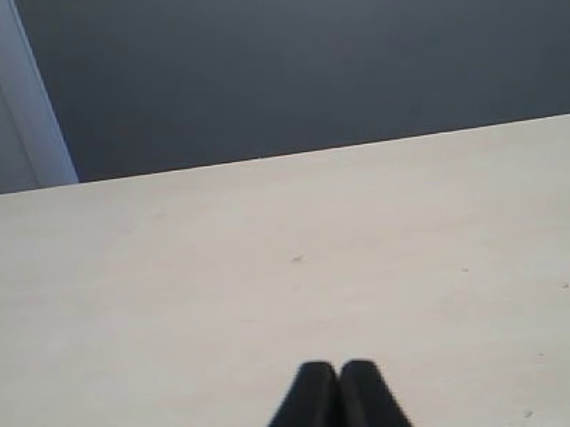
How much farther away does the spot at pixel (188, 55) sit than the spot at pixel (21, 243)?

12.9 inches

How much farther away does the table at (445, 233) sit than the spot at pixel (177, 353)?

3.0 inches

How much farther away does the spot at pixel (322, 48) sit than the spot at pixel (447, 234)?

16.6 inches

